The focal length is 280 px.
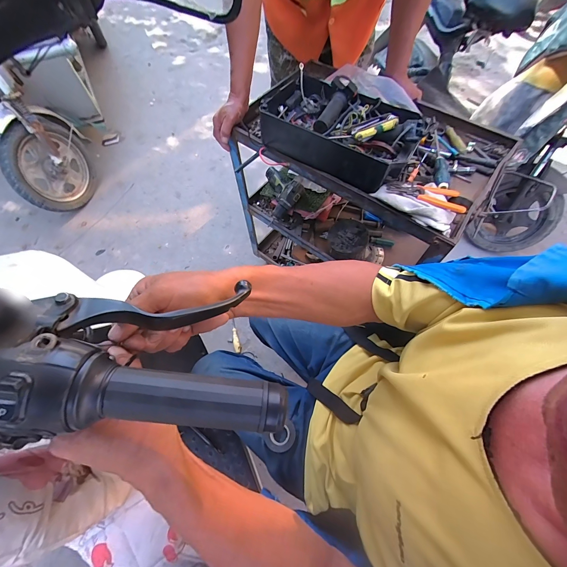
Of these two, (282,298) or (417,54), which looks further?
(417,54)

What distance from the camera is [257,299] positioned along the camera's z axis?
1.068 feet

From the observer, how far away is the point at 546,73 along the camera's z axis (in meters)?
0.93

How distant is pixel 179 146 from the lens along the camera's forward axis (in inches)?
61.01

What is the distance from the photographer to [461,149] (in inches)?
27.37

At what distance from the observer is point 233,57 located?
0.65 metres

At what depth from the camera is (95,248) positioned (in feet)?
4.32

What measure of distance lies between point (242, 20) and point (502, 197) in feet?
4.04

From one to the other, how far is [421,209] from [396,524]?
50.0cm

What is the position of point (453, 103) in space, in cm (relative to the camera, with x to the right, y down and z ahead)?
(83.8, -88.9, 136.7)

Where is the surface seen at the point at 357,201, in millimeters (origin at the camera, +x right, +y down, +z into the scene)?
(168, -185, 624)

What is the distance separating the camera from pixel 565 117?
2.720 ft

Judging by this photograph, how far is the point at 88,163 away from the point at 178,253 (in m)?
0.63

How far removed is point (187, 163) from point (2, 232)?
3.062 feet

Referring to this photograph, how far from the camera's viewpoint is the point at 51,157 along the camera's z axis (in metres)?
1.19

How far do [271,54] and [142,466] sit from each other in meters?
1.18

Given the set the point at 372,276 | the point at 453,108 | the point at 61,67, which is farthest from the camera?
the point at 453,108

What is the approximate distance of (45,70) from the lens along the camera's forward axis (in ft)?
3.62

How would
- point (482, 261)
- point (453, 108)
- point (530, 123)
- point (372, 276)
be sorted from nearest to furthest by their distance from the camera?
point (482, 261) → point (372, 276) → point (530, 123) → point (453, 108)

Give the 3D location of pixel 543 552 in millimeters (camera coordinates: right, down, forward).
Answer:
(131, 136, 140)

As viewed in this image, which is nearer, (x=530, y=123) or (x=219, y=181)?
(x=530, y=123)

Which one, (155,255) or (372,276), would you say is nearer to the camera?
(372,276)

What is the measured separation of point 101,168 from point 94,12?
50.78 inches
